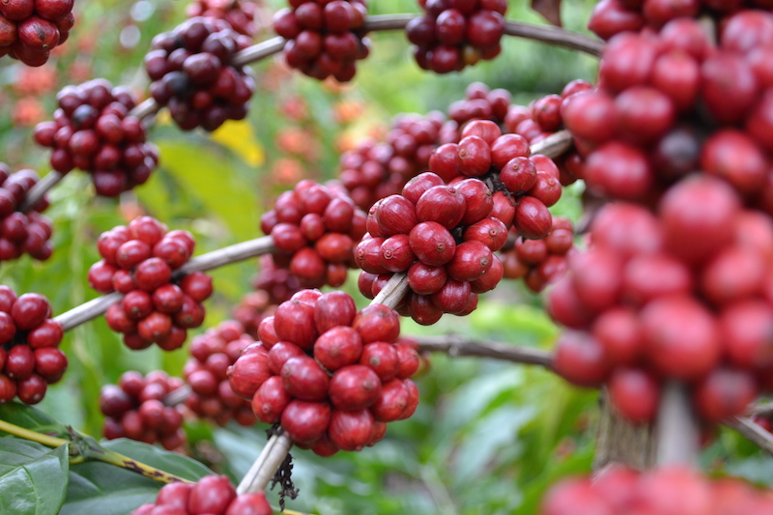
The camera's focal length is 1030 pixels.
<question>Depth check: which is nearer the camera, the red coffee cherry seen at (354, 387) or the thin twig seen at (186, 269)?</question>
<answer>The red coffee cherry.</answer>
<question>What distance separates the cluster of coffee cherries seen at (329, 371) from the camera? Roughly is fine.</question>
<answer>Approx. 0.27 m.</answer>
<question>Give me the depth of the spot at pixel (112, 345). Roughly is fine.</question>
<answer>Approx. 0.55 m.</answer>
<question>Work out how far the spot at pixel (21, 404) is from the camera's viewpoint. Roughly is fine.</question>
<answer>Approx. 0.35 m.</answer>
